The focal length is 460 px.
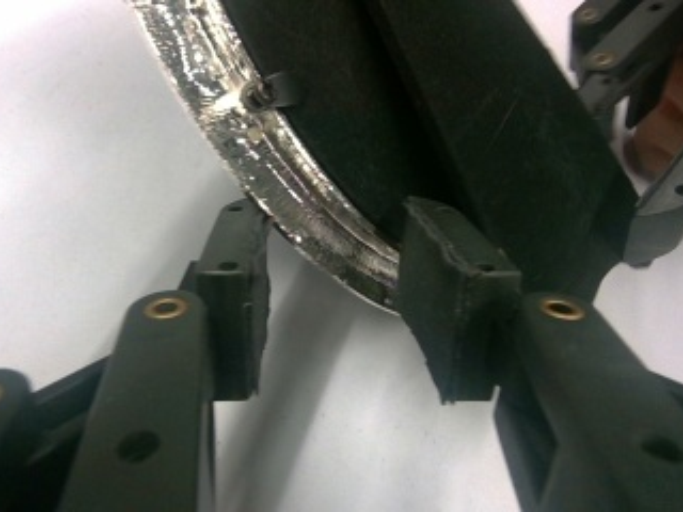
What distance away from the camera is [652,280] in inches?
7.46

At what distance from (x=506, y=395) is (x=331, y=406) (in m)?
0.053

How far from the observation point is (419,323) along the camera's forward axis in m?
0.094

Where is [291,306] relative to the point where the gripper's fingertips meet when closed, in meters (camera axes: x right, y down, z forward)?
(-0.011, 0.019, 0.023)

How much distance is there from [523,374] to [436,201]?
4.5cm

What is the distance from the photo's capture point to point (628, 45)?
0.153 meters

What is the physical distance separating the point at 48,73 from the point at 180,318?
12.9 centimetres

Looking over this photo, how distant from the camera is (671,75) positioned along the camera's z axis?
17.9cm

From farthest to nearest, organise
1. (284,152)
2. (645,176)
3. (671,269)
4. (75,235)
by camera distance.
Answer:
(645,176) → (671,269) → (75,235) → (284,152)

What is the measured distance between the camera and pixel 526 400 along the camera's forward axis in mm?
72

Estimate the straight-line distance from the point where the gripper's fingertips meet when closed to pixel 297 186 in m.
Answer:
0.014

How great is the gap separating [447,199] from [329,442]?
0.066 metres

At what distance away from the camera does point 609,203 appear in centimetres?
11.8

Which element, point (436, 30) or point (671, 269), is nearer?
point (436, 30)

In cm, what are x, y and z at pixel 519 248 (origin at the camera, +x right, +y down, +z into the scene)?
(4.1, -0.2, 11.1)

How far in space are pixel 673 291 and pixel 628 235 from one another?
8.5 centimetres

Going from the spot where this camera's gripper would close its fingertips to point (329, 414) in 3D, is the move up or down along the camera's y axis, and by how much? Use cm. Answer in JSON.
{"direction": "down", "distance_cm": 4.5}

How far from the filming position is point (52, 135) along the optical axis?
0.135 meters

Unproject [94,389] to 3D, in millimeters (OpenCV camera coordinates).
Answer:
(-36, 19, 65)

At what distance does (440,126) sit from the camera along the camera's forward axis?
0.104 metres

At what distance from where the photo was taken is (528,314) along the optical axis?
0.242 ft

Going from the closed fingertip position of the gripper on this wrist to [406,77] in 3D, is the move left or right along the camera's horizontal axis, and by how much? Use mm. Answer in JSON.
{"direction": "right", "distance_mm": 18}

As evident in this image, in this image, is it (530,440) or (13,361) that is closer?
(530,440)

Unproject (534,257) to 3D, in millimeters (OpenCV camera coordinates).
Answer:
(45, 0, 113)

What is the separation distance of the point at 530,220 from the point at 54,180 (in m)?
0.128

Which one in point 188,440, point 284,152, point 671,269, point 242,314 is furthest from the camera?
point 671,269

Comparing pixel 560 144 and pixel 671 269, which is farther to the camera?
pixel 671 269
